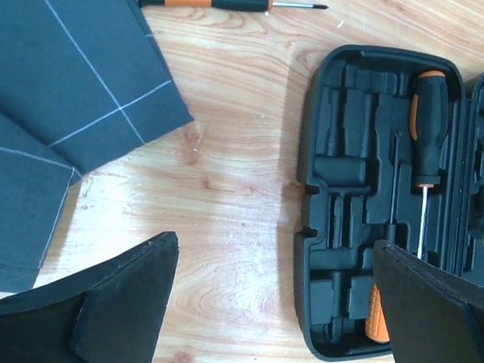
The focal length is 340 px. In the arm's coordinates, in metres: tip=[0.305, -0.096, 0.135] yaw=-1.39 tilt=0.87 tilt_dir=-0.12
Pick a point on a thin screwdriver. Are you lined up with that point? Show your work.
Thin screwdriver: pixel (430, 100)
Where the gripper would land if lowered vertically: (225, 217)
Gap right in the image ≈ 0.163 m
Gap up in the image ≈ 0.098 m
Image right, in the arm's axes = (cos(yaw), sin(yaw)) = (cos(-1.39), sin(-1.39)) = (0.180, -0.984)
Image up, in the arm's axes = (-sin(yaw), cos(yaw)) = (0.984, 0.180)
Move = gap right × image right + gap up × image up = 0.163 × (0.180, -0.984) + 0.098 × (0.984, 0.180) = (0.126, -0.143) m
Goal = tip + move = (0.305, -0.096) + (0.126, -0.143) = (0.431, -0.239) m
Distance to move = √(0.126² + (-0.143)²) = 0.191 m
Lined up (within 0.02 m)? 0.191 ≥ 0.02, so no
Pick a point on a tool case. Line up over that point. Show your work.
Tool case: pixel (358, 100)
Where the gripper would land if lowered vertically: (225, 217)
Gap right in the image ≈ 0.101 m
Gap up in the image ≈ 0.094 m
Image right, in the arm's axes = (cos(yaw), sin(yaw)) = (cos(-1.39), sin(-1.39)) = (0.180, -0.984)
Image up, in the arm's axes = (-sin(yaw), cos(yaw)) = (0.984, 0.180)
Move = gap right × image right + gap up × image up = 0.101 × (0.180, -0.984) + 0.094 × (0.984, 0.180) = (0.111, -0.082) m
Goal = tip + move = (0.305, -0.096) + (0.111, -0.082) = (0.416, -0.178) m
Distance to move = √(0.111² + (-0.082)²) = 0.138 m
Lined up before the move (within 0.02 m)? 0.138 ≥ 0.02, so no
